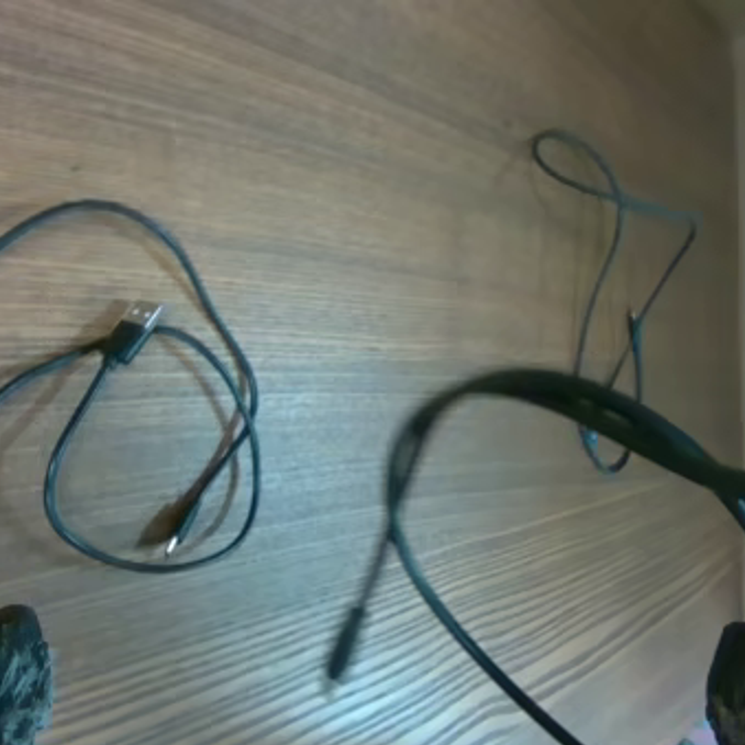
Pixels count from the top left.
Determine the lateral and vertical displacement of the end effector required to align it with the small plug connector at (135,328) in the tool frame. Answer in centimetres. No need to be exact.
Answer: Go 10 centimetres left and 3 centimetres down.
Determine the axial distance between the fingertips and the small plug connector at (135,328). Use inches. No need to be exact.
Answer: 8 inches ahead.
